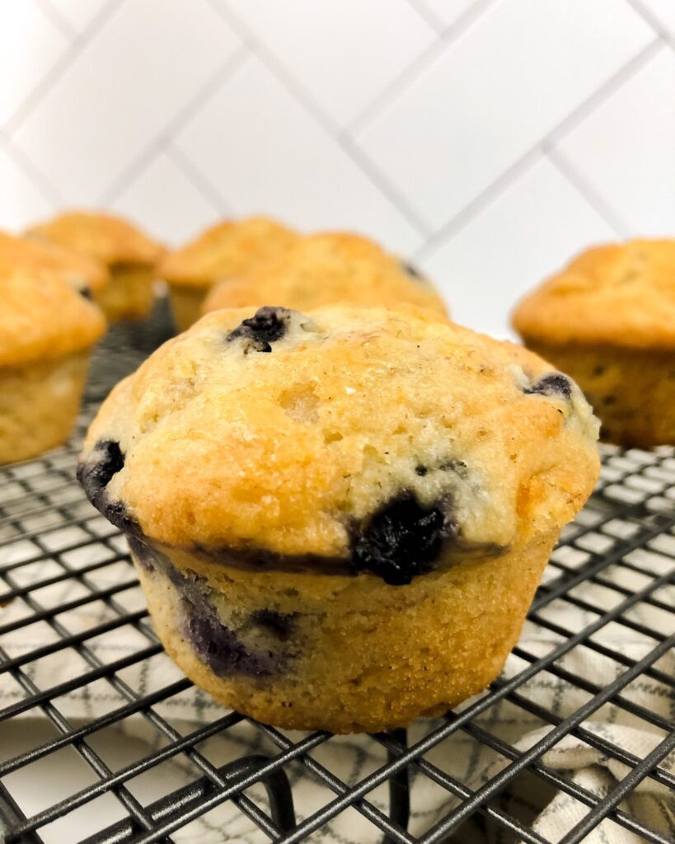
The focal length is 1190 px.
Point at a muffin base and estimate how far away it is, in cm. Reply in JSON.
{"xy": [346, 635], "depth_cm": 17.1}
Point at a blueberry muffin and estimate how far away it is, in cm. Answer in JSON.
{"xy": [340, 504], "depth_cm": 16.0}
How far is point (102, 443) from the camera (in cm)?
18.6
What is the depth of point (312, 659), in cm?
17.3
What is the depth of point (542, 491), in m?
0.170
